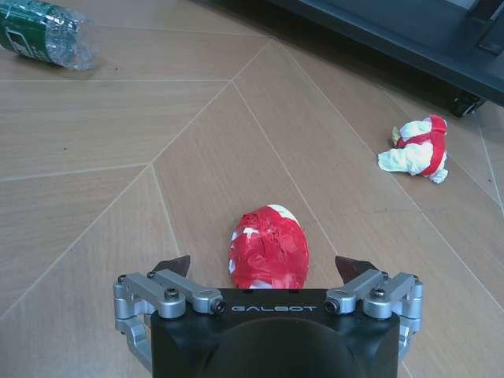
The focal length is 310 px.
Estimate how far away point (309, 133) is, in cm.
40.7
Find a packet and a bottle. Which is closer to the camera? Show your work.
Packet: pixel (416, 148), depth ≈ 38.4 cm
Bottle: pixel (38, 31), depth ≈ 32.5 cm
Comparison: 32.5 < 38.4
Answer: bottle
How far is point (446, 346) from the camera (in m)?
0.262
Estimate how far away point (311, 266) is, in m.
0.280
